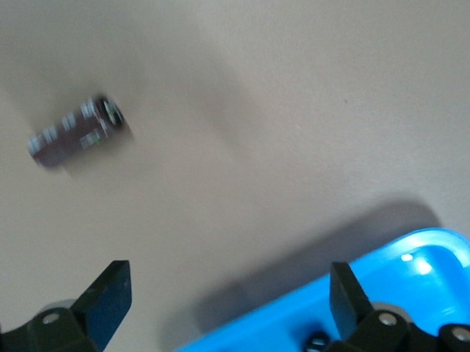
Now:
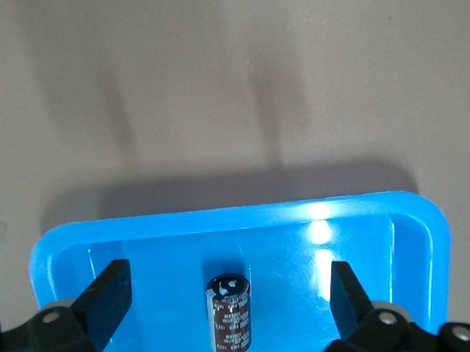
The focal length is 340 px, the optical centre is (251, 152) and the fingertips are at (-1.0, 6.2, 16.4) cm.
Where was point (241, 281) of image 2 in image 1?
[326, 338]
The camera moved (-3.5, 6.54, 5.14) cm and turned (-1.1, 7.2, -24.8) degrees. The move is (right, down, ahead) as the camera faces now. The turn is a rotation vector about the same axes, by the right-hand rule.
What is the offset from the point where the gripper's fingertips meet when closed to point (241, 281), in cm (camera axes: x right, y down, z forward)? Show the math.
Match in image 1: (326, 338)
Lens distortion: small
Corrected for the turn = (326, 338) rotated by (1.1, -7.2, 24.8) degrees = (201, 334)
Shift in y = 334 − 281 = 53 px
Pixels from centre = 334 − 152 = 182 px
Depth = (focal length × move down − pixels from centre × move ahead) ÷ shift = (340 × 6.54 − 182 × 5.14) ÷ 53 = (2223.6 − 935.48) ÷ 53 = 1288.12 ÷ 53 = 24.3 cm
Right of the camera = (x − centre x) × depth ÷ focal length = (241 − 251) × 24.3 ÷ 340 = -0.7 cm
Down from the camera = (y − centre y) × depth ÷ focal length = (281 − 152) × 24.3 ÷ 340 = 9.2 cm
From the fingertips = (right, down, depth) − fingertips = (-0.7, 9.2, 24.3) − (-1.0, 6.2, 16.4) = (0.3, 3.0, 7.9) cm
If I closed now, would that point be between the fingertips? no
